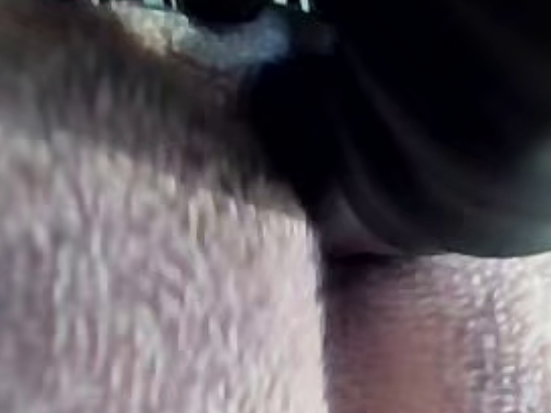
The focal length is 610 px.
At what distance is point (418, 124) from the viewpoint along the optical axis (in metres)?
0.073

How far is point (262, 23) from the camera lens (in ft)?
0.327

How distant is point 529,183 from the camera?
0.238 feet

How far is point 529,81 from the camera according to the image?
5.6 cm

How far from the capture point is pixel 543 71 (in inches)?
2.15
